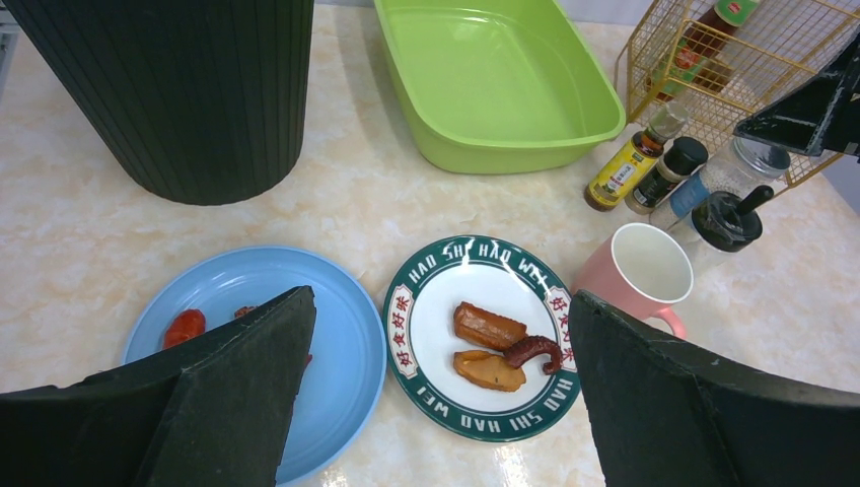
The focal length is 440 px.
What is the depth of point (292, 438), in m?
0.337
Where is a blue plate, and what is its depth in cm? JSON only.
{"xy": [237, 279], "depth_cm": 38.9}
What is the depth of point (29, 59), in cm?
47.2
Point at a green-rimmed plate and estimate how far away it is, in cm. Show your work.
Position in the image: (476, 269)
Endpoints: (468, 236), (491, 440)
Apparent size = √((491 - 468)² + (440 - 236)²) = 205 px
Real size ≈ 19.6 cm
Depth = focal length · real size / apparent size = 440 · 19.6 / 205 = 42.1 cm
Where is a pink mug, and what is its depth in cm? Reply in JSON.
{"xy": [649, 273], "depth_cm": 43.0}
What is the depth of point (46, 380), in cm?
32.8
